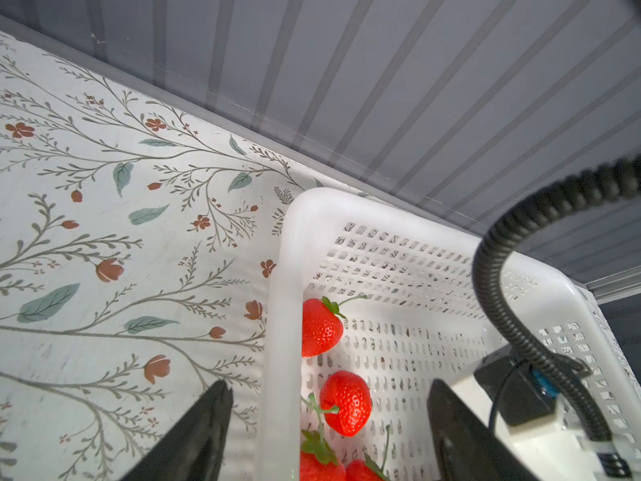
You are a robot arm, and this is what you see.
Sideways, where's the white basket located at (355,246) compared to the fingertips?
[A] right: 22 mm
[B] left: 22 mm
A
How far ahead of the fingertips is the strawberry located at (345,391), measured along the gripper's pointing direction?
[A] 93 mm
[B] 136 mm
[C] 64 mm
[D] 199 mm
C
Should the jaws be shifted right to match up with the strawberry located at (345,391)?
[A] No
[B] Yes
B
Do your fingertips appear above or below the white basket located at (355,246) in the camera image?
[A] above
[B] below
B
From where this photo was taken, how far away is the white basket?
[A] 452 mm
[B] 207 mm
B
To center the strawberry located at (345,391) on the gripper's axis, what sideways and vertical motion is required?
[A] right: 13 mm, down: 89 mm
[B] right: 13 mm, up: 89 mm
A
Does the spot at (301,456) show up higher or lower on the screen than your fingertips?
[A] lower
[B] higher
A
